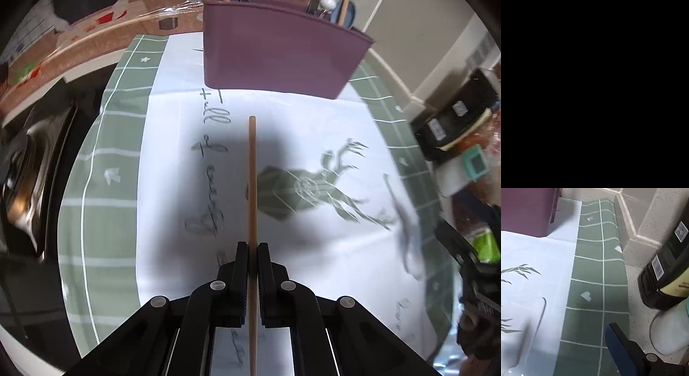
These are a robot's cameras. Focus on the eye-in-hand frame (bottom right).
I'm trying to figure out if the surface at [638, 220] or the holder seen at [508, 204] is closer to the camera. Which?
The holder seen at [508, 204].

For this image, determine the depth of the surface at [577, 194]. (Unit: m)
Approximately 0.375 m.

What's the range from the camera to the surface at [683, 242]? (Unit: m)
Approximately 0.172 m.

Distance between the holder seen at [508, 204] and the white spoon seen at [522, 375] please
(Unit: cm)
Approximately 24.3 cm.

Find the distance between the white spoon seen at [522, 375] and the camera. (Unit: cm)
Approximately 13.3 cm.

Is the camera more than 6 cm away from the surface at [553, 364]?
Yep.

